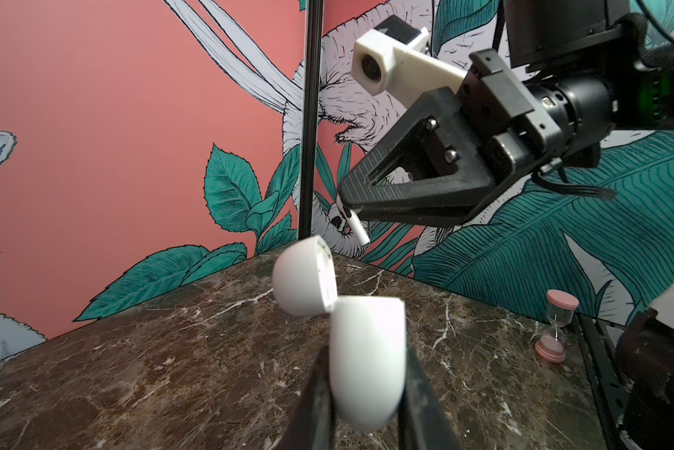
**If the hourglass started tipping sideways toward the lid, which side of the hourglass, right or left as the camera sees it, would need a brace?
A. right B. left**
B.

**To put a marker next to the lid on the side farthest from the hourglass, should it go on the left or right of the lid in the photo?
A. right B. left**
B.

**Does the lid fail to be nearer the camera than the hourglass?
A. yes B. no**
B.

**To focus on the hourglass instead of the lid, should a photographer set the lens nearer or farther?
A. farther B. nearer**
A.

